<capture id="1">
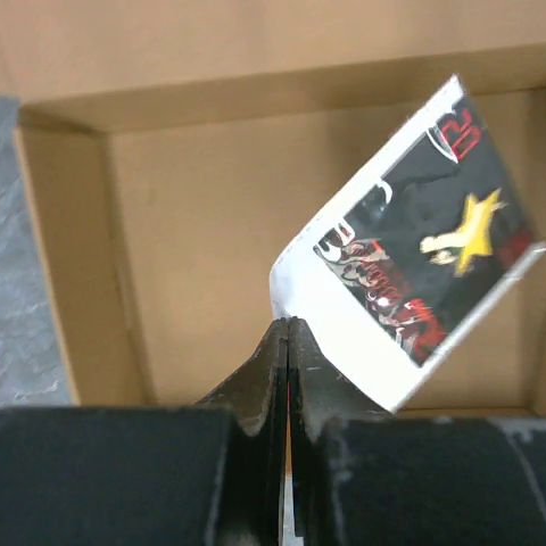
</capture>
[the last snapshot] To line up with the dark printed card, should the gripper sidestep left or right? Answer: right
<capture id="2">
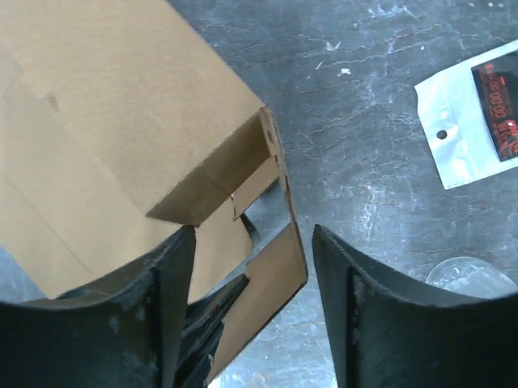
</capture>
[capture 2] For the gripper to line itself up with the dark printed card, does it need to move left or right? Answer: right
